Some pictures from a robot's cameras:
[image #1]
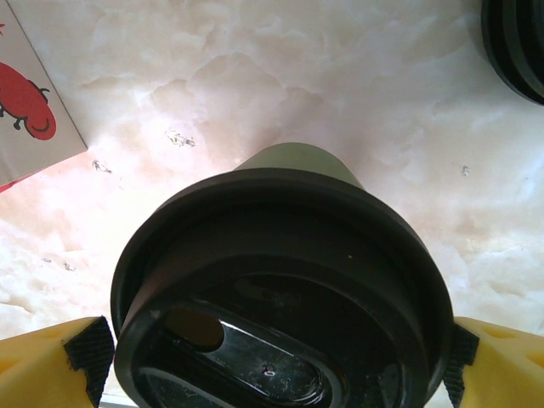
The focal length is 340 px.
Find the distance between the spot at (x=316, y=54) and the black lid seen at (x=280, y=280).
approx. 127 millimeters
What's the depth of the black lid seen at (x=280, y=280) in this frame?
approx. 68 millimeters
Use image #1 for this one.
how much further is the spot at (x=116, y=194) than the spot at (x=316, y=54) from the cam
approx. 41 millimeters
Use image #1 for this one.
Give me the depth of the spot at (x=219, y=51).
approx. 163 millimeters
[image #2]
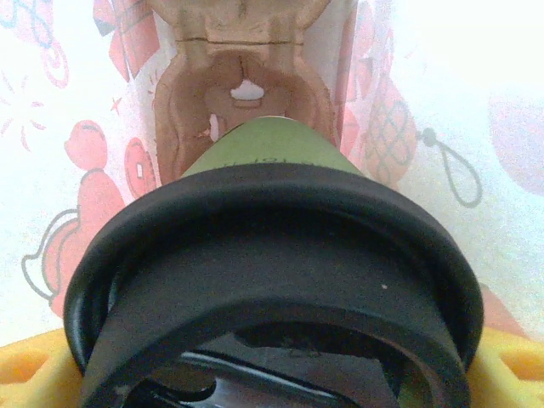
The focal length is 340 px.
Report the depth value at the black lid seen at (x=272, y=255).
approx. 52 millimeters
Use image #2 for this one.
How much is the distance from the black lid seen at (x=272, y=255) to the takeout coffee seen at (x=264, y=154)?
approx. 41 millimeters
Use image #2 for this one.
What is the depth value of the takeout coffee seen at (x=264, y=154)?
approx. 87 millimeters
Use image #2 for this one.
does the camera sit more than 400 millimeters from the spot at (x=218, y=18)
no
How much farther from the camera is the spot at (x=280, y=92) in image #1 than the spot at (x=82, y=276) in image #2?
107 millimeters
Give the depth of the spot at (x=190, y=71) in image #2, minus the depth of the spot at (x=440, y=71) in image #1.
29 millimeters
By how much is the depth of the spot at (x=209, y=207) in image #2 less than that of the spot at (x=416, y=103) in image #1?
107 millimeters
